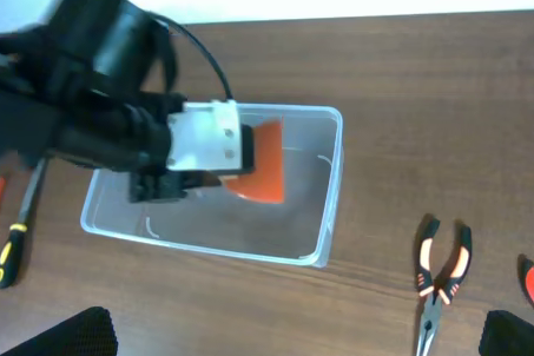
What's the forward offset of the orange blade from the fingertips along the tool axis? Give it in inches.

12.9 inches

how far left-right is the orange blade relative to the hand
Give it in inches.

1.9 inches left

